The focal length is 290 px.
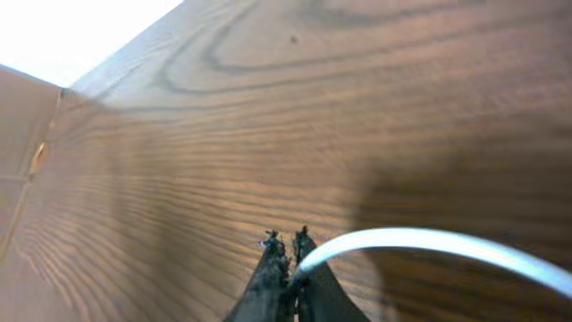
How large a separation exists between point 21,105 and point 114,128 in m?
0.440

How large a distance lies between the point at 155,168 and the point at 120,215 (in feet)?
0.224

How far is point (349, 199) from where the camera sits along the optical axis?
0.431 ft

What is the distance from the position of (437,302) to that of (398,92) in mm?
85

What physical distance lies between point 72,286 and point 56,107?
0.524 m

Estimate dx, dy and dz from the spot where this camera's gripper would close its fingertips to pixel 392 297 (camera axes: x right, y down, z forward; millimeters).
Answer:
(42, 17, 14)

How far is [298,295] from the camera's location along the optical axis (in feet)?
0.211

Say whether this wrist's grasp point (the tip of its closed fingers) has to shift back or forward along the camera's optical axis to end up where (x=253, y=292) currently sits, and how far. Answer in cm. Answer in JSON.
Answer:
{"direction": "back", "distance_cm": 2.9}

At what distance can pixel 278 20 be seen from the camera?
0.668ft

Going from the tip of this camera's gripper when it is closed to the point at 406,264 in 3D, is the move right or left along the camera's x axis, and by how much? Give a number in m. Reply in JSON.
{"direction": "right", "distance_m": 0.047}

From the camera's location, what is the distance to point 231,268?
6.55 inches

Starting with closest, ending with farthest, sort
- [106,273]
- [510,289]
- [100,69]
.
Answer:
[510,289]
[106,273]
[100,69]

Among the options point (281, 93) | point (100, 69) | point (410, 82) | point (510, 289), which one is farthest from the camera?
point (100, 69)

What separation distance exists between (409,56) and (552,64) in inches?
1.97

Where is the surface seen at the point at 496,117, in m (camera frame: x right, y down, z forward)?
(0.077, -0.015, 0.103)

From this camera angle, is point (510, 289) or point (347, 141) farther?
point (347, 141)

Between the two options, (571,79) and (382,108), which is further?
(382,108)

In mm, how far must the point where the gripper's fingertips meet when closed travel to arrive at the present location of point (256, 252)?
67

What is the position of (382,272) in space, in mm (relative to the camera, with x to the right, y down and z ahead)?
(39, 44, 113)

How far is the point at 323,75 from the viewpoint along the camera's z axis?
0.162 meters

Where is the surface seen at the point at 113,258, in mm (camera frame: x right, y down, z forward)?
(-159, 92, 268)

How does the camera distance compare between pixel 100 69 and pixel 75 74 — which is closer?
pixel 100 69

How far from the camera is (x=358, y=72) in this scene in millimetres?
147

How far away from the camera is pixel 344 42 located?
159 millimetres

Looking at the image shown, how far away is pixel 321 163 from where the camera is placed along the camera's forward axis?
147mm

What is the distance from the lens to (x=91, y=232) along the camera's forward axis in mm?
319
